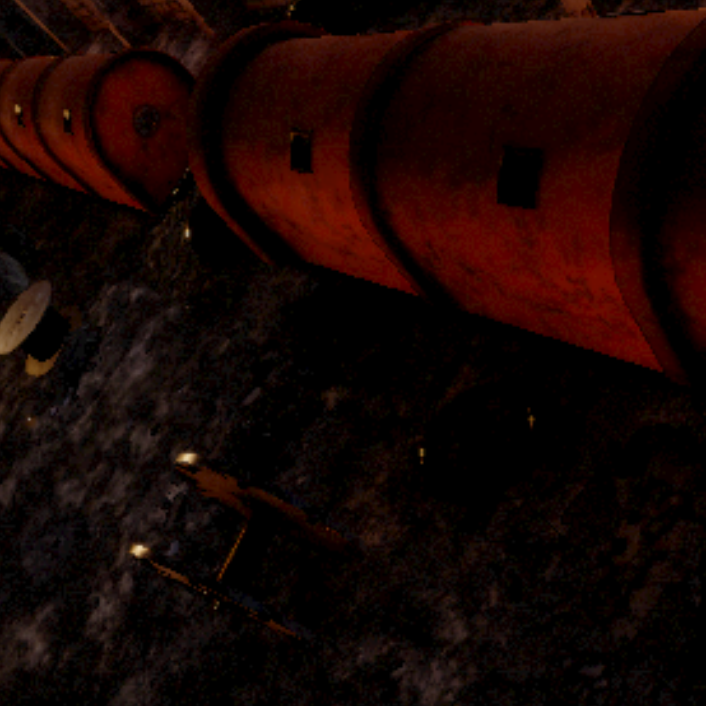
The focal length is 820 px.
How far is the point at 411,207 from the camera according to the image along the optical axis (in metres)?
7.70

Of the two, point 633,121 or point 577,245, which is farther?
point 577,245

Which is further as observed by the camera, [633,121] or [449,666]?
[449,666]

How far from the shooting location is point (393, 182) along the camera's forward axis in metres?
7.77

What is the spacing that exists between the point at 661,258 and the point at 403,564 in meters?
3.34

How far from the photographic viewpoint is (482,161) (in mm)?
6846

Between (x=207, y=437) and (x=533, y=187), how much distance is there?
5439 mm

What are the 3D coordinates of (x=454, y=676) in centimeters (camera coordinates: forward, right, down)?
(641, 84, 266)

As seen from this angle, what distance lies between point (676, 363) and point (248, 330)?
610 centimetres

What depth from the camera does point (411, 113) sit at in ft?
24.8

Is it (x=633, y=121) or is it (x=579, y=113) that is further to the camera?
(x=579, y=113)

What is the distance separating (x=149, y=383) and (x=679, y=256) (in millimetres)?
8174

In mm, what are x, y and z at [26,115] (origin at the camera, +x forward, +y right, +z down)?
(16588, -6431, -4470)

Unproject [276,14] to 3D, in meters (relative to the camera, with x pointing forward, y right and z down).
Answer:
(16.30, -1.50, -5.93)

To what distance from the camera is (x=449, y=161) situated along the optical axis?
7138mm

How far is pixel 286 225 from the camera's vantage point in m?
10.3

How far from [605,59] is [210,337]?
690 cm

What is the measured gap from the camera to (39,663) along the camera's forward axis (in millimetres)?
9790

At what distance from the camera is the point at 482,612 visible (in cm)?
662

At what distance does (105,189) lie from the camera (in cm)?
1594

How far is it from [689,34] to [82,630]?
28.7ft
